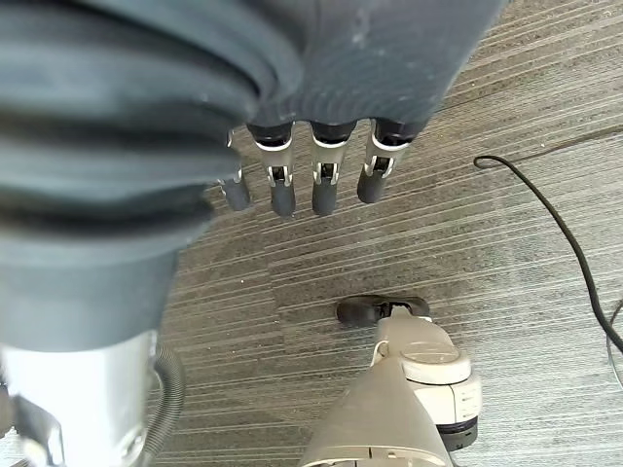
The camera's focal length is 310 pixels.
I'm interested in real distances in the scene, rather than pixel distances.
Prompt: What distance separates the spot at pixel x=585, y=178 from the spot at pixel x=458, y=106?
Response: 255 mm

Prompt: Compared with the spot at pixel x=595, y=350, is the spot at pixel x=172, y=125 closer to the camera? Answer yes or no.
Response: yes

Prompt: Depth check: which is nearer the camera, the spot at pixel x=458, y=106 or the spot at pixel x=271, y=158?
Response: the spot at pixel x=271, y=158

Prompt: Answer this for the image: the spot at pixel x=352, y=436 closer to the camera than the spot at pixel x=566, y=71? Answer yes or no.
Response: yes

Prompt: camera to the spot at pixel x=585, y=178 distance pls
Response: 540 mm

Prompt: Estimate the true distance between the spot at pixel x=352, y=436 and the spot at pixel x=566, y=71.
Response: 704 mm

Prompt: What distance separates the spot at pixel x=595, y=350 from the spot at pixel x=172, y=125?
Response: 778 mm

